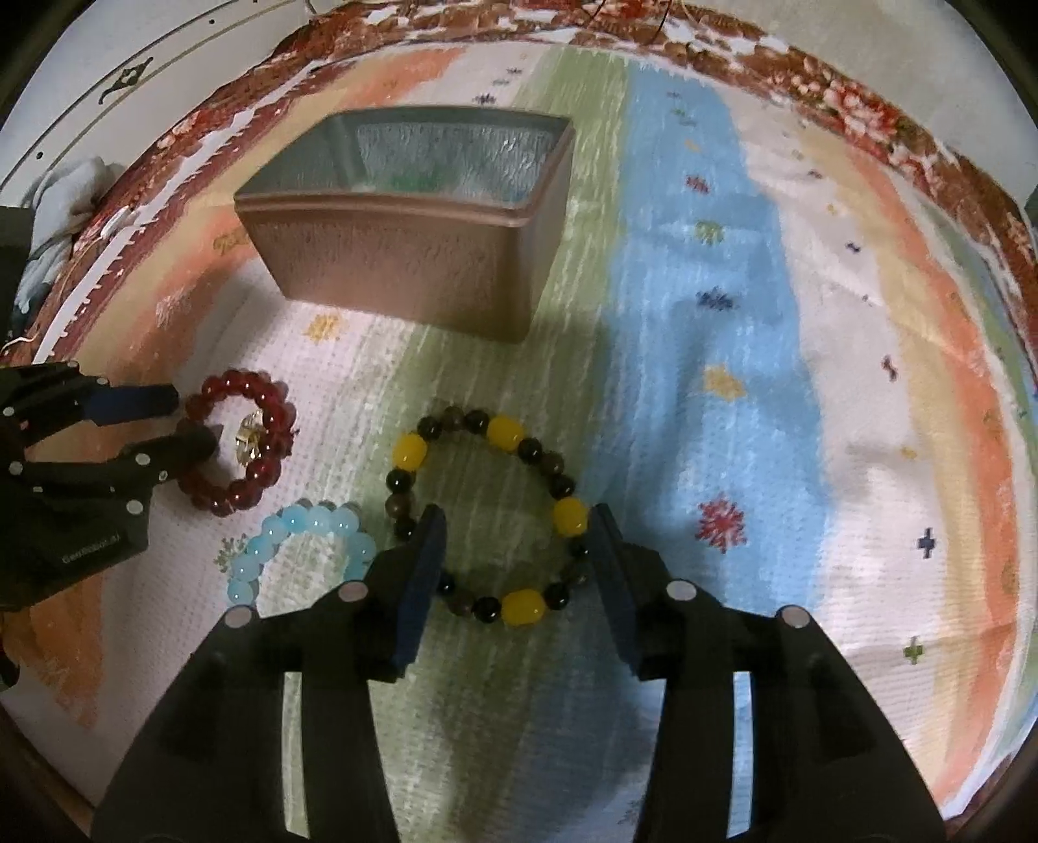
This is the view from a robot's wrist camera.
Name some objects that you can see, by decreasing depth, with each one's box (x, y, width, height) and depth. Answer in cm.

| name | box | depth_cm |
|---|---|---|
| red bead bracelet | [178, 369, 118, 148] | 14.2 |
| light blue bead bracelet | [227, 502, 150, 105] | 12.6 |
| black and yellow bracelet | [385, 406, 204, 220] | 12.2 |
| brown rectangular box | [235, 107, 340, 235] | 11.7 |

